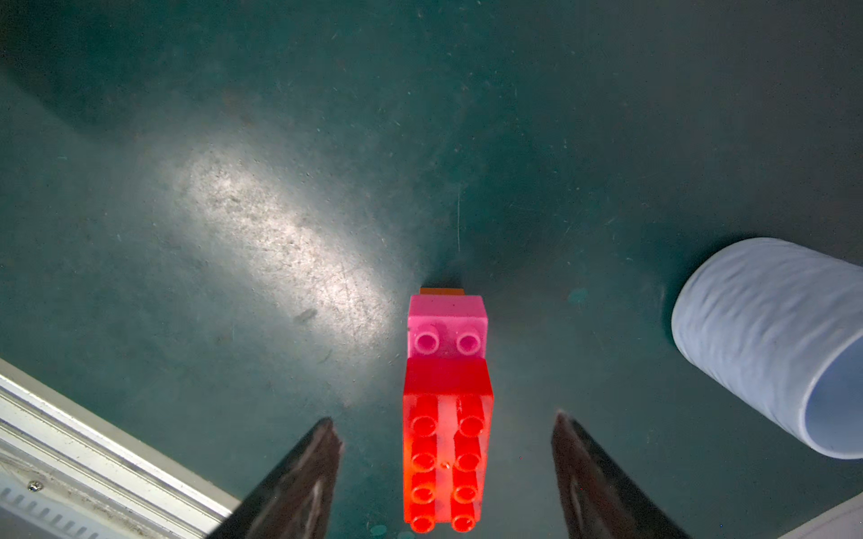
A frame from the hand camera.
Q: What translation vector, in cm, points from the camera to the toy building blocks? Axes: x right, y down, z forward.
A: [0.5, 5.4, 11.3]
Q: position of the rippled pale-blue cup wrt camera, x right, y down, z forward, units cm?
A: [19.5, 3.9, 17.8]
